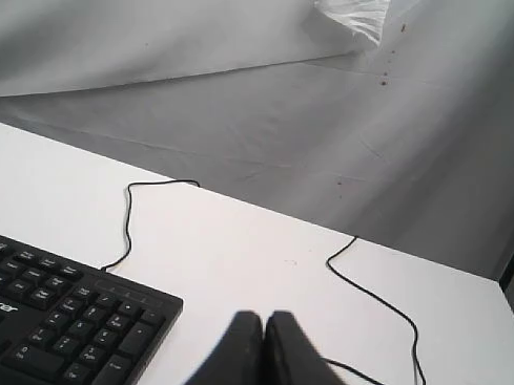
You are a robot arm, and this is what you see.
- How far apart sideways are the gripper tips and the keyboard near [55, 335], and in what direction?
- 13.9 cm to the left, more or less.
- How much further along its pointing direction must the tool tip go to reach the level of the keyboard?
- Approx. 21.5 cm.
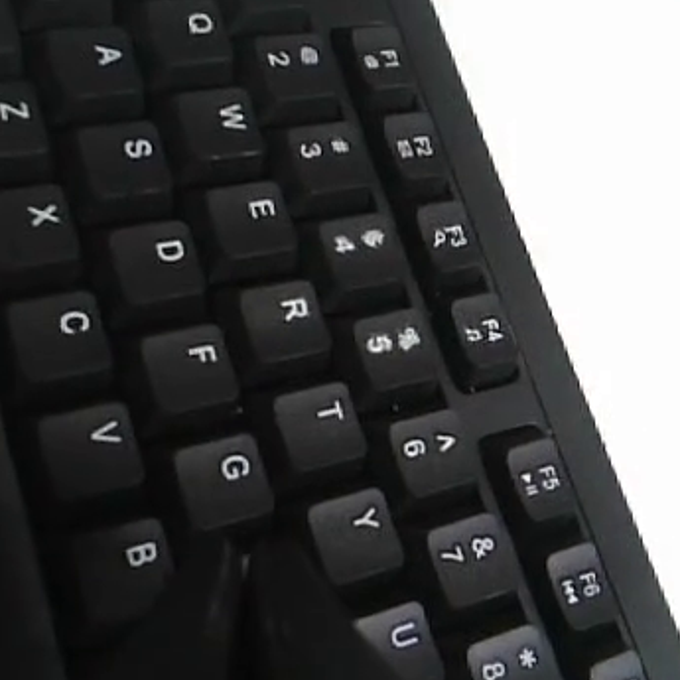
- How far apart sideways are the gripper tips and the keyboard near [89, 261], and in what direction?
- 2.4 cm to the left, more or less.
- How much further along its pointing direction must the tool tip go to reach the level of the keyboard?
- Approx. 5.7 cm.
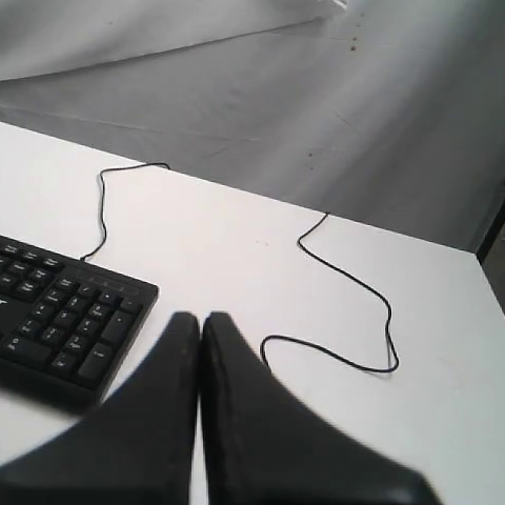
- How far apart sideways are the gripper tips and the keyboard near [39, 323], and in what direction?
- 11.4 cm to the left, more or less.
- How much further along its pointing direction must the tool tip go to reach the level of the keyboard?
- Approx. 24.2 cm.
